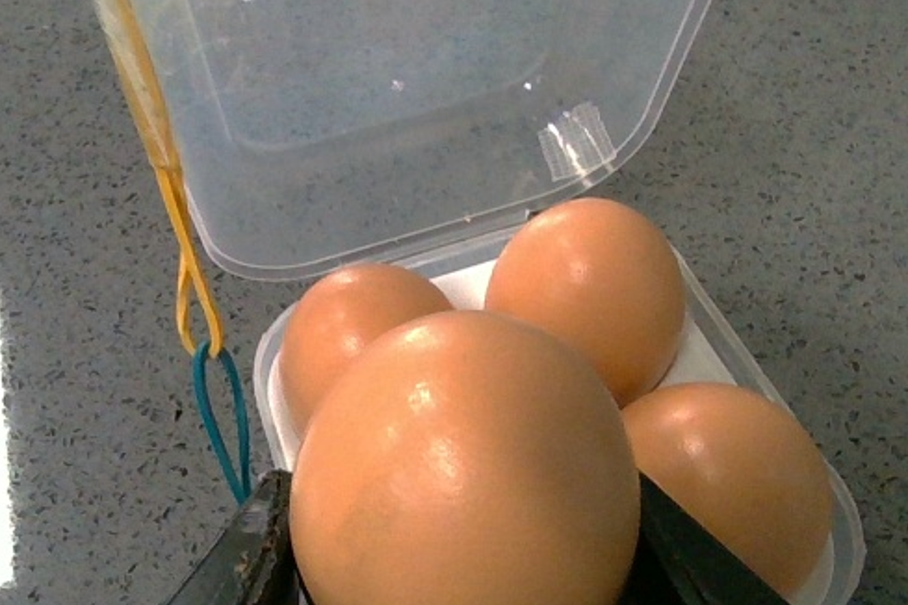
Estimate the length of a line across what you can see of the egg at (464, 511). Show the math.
Actual size ≈ 3.8 cm
Endpoints: (290, 511), (637, 511)
Apparent size = 637 - 290 = 347 px
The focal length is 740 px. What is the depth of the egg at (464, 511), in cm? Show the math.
Distance = focal length · actual size / apparent size = 740 · 3.8 / 347 = 8.1 cm
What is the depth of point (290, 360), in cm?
14.4
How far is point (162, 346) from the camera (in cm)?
20.8
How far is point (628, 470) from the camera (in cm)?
8.1
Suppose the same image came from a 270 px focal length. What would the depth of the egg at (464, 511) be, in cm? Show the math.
Distance = focal length · actual size / apparent size = 270 · 3.8 / 347 = 3.0 cm
